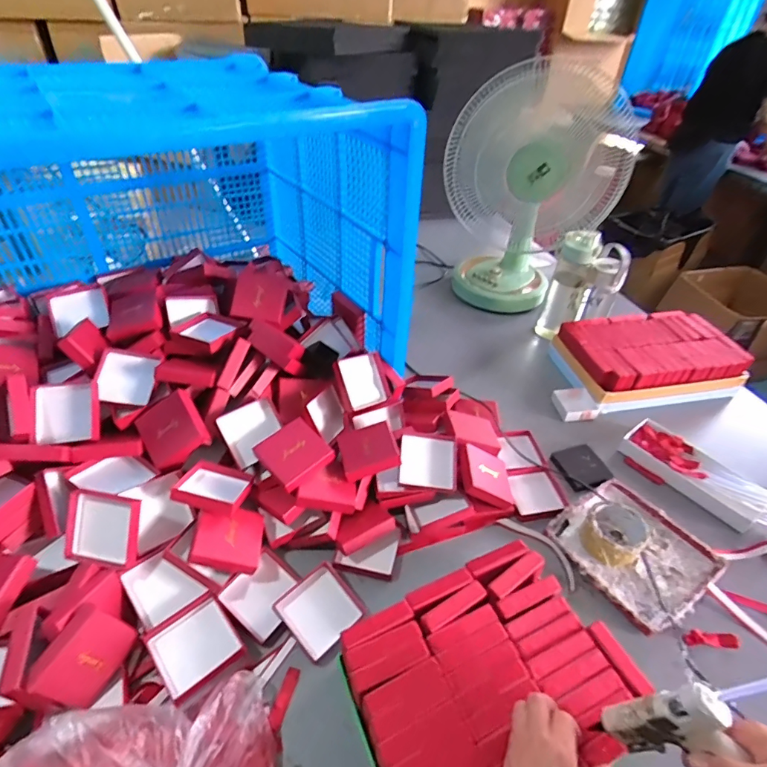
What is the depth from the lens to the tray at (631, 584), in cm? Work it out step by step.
Edges: (577, 497), (695, 606)
True size across the line of sight ≈ 25.2 cm
Apparent size = √((695 − 577)² + (606 − 497)²) = 161 px
Focal length ≈ 460 px
Depth = focal length × true size / apparent size = 460 × 25.2 / 161 = 72.0 cm
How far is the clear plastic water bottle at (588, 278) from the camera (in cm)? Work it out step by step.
Edges: (582, 230), (549, 340)
True size across the line of sight ≈ 27.8 cm
Apparent size = √((582 − 549)² + (340 − 230)²) = 115 px
Depth = focal length × true size / apparent size = 460 × 27.8 / 115 = 111.2 cm
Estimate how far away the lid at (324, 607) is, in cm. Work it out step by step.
Edges: (293, 636), (349, 587)
True size across the line of sight ≈ 10.3 cm
Apparent size = √((349 − 293)² + (636 − 587)²) = 74 px
Depth = focal length × true size / apparent size = 460 × 10.3 / 74 = 64.0 cm
